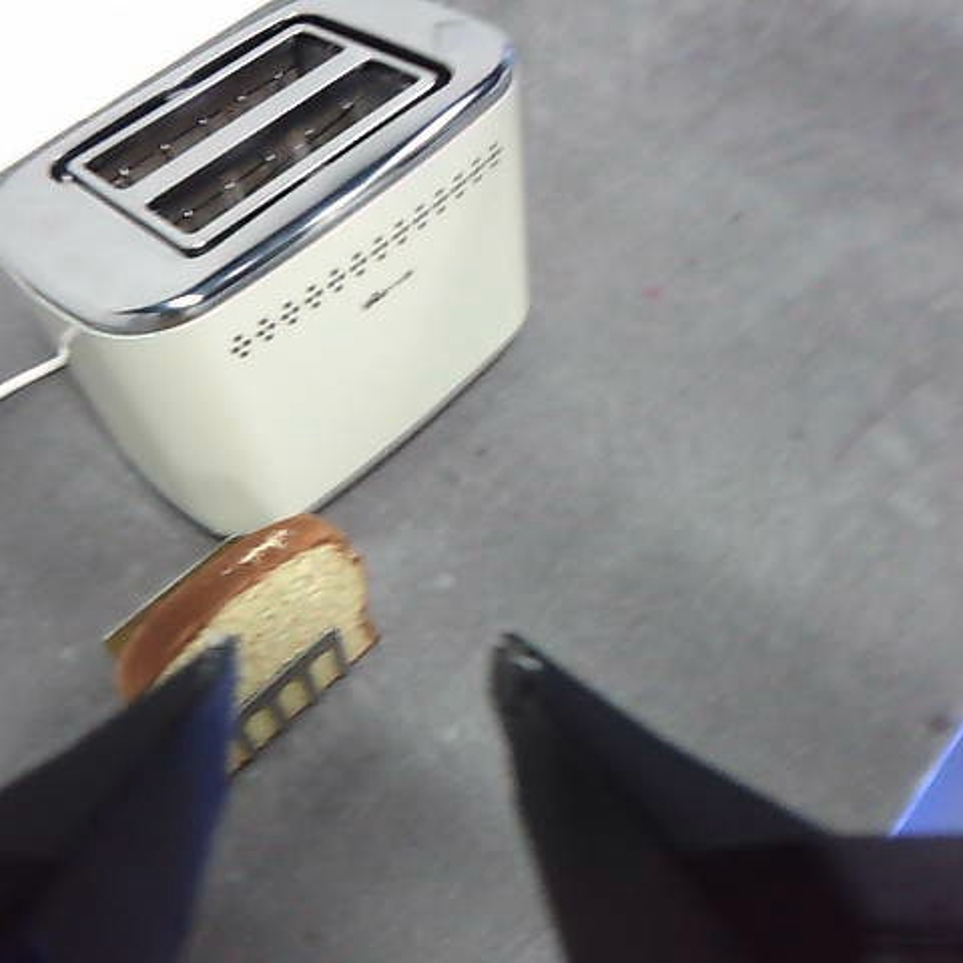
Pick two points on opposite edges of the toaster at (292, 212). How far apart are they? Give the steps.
True span ~ 22.4 cm
Opposite edges: (189, 54), (426, 419)
Span in pixels = sqrt((426 - 189)**2 + (419 - 54)**2) = 435 px
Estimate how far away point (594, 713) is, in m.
0.105
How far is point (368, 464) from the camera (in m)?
0.499
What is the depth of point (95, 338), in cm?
36.8
